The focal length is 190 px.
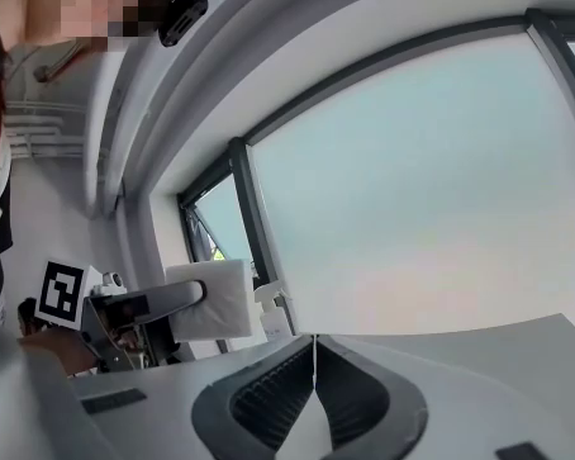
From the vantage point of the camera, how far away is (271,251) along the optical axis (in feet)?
3.615

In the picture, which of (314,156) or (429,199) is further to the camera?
(314,156)

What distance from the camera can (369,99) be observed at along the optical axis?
71.7 cm

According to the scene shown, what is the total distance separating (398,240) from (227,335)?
74.3cm

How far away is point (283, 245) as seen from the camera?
1.104 m

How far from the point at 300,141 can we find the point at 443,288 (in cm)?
96.4

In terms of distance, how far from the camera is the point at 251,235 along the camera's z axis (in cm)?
109.1

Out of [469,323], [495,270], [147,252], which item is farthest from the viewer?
[147,252]

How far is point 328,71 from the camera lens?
705 millimetres

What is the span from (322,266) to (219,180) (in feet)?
2.972

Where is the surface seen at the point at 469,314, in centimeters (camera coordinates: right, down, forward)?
(73.8, 34.4, 53.3)

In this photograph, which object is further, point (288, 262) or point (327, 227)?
point (288, 262)

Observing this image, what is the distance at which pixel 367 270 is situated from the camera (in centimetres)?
80.8

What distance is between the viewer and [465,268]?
0.545m

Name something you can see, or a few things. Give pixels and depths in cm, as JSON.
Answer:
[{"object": "packet", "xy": [212, 300], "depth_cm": 19.8}]

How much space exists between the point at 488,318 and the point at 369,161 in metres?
0.850

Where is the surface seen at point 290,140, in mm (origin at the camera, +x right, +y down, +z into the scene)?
(8, -482, 993)

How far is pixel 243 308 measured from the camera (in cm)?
19.9
